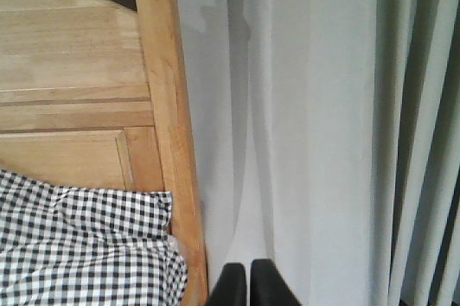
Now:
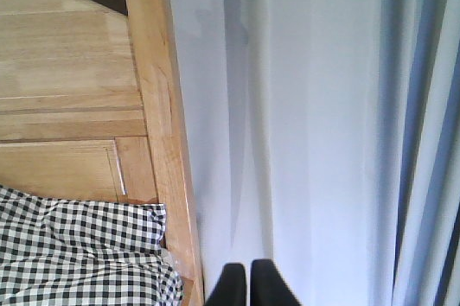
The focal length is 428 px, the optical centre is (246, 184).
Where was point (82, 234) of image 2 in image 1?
[92, 220]
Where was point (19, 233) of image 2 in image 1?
[33, 218]
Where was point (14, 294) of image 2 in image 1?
[30, 273]
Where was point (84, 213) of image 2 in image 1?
[94, 199]
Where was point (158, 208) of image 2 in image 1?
[164, 196]
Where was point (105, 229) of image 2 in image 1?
[114, 215]
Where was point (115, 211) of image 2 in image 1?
[123, 198]
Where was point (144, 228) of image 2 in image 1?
[151, 215]
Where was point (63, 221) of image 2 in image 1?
[74, 207]
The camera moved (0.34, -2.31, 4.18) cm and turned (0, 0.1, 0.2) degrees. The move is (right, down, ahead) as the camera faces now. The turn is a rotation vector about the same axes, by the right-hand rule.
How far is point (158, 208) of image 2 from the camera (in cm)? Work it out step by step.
Match in image 1: (164, 196)
Lens distortion: small
With the camera's turn undone = (164, 196) rotated by (0, -0.1, -0.2) degrees = (163, 196)
Disparity in y = 196 - 208 = -12 px
Pixels from centre = 196 - 184 = 12 px
Depth = (focal length * move down - pixels from centre * move ahead) / disparity = (428 * (-2.31) - 12 * 4.18) / (-12) = (-988.68 - 50.16) / (-12) = -1038.84 / (-12) = 86.6 cm
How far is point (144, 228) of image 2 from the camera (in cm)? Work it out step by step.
Match in image 1: (151, 215)
Lens distortion: small
With the camera's turn undone = (151, 215) rotated by (0, -0.1, -0.2) degrees = (150, 215)
Disparity in y = 215 - 228 = -13 px
Pixels from centre = 215 - 184 = 31 px
Depth = (focal length * move down - pixels from centre * move ahead) / disparity = (428 * (-2.31) - 31 * 4.18) / (-13) = (-988.68 - 129.58) / (-13) = -1118.26 / (-13) = 86.0 cm
